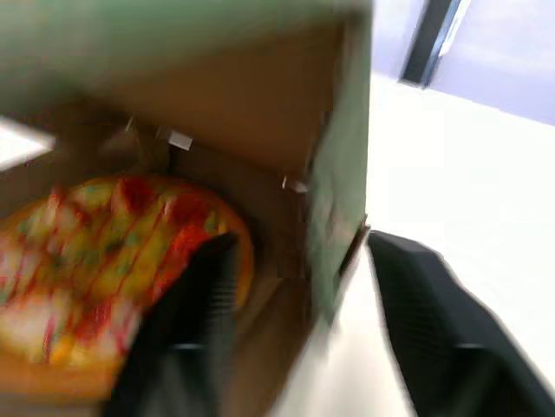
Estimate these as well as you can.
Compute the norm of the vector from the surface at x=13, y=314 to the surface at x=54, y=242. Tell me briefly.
Straight line: 5.0cm.
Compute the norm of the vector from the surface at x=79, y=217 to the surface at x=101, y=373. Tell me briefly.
Straight line: 10.9cm.
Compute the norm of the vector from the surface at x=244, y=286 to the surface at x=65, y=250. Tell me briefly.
Straight line: 11.3cm.
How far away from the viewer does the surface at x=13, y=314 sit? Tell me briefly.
Close to 17.3cm.
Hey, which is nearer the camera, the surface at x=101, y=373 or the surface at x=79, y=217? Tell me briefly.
The surface at x=101, y=373, by the look of it.
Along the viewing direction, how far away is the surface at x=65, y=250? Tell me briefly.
20.8cm, roughly.
